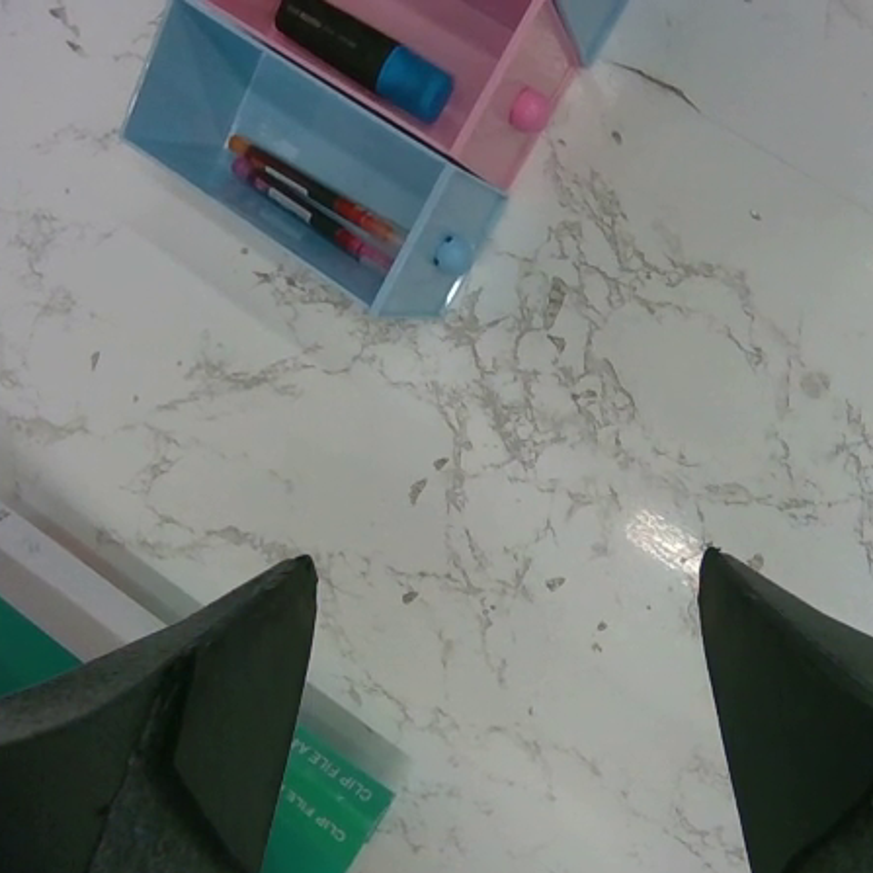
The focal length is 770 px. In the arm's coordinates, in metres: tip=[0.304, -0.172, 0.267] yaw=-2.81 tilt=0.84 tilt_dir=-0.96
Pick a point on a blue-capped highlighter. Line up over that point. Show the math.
Blue-capped highlighter: at (368, 40)
Going straight down, the gripper lands at: (659, 466)
Error right in the image: about -0.145 m
Error up in the image: about 0.218 m
Image right, in the arm's axes = (cos(yaw), sin(yaw)) = (cos(-2.81), sin(-2.81)) = (-0.946, -0.326)
Image up, in the arm's axes = (-sin(yaw), cos(yaw)) = (0.326, -0.946)
Move = error right * image right + error up * image up = -0.145 * (-0.946, -0.326) + 0.218 * (0.326, -0.946) = (0.208, -0.159) m
Goal = tip + move = (0.304, -0.172) + (0.208, -0.159) = (0.512, -0.331) m
Length of the move = sqrt(0.208^2 + (-0.159)^2) = 0.262 m
Lined up before the move (within 0.02 m)? 0.262 >= 0.02, so no
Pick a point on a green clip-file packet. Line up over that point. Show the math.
Green clip-file packet: at (297, 823)
Going straight down, the gripper lands at: (659, 466)
Error right in the image: about -0.189 m
Error up in the image: about -0.196 m
Image right, in the arm's axes = (cos(yaw), sin(yaw)) = (cos(-2.81), sin(-2.81)) = (-0.946, -0.326)
Image up, in the arm's axes = (-sin(yaw), cos(yaw)) = (0.326, -0.946)
Move = error right * image right + error up * image up = -0.189 * (-0.946, -0.326) + (-0.196) * (0.326, -0.946) = (0.115, 0.247) m
Goal = tip + move = (0.304, -0.172) + (0.115, 0.247) = (0.419, 0.075) m
Length of the move = sqrt(0.115^2 + 0.247^2) = 0.272 m
Lined up before the move (within 0.02 m)? 0.272 >= 0.02, so no
